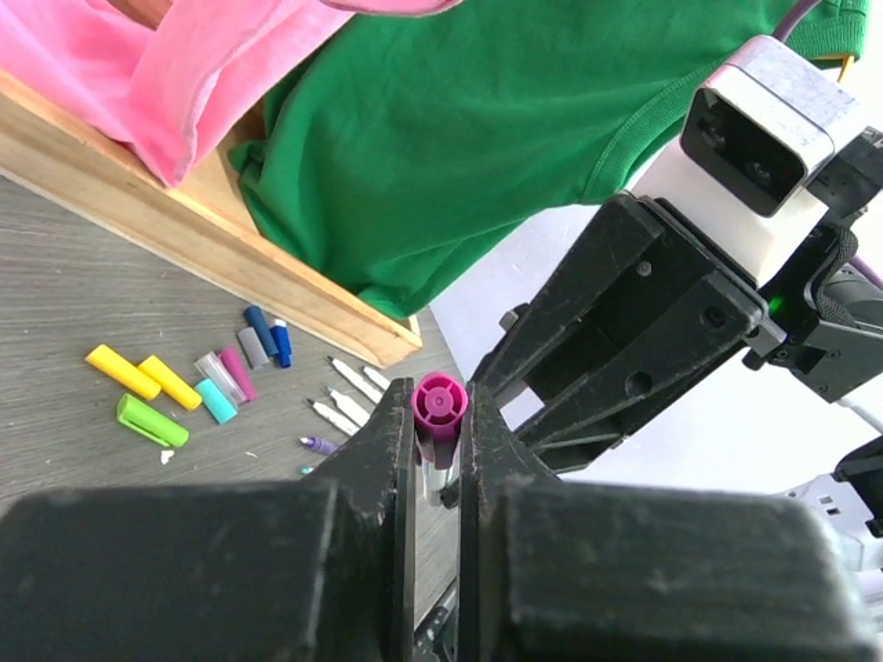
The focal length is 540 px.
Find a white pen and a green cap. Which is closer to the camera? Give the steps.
White pen: at (351, 375), depth ≈ 51.0 cm
Green cap: at (140, 417), depth ≈ 29.3 cm
Comparison: 29.3 < 51.0
Answer: green cap
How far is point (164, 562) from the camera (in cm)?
3.1
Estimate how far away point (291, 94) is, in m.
0.454
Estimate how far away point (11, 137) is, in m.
0.280
